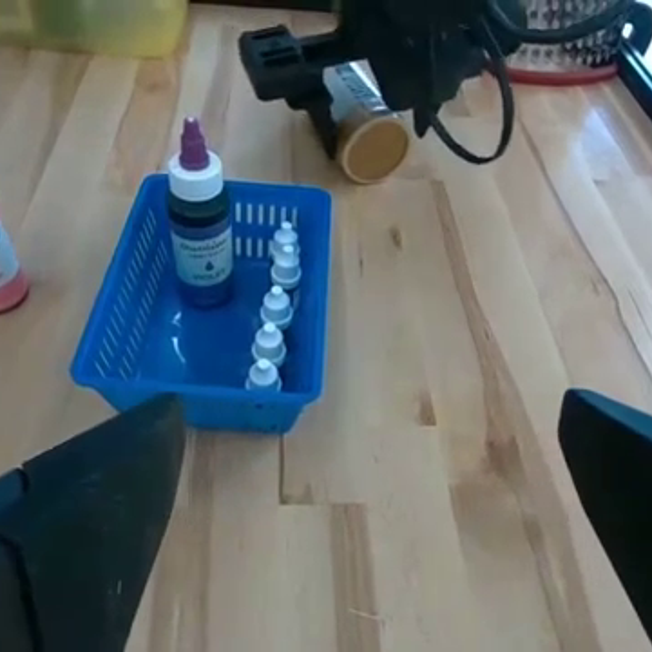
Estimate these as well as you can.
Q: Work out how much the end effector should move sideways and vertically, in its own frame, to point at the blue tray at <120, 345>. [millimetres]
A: 120 millimeters to the left, 61 millimeters down.
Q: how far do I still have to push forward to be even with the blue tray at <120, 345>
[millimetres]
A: Approximately 187 millimeters.
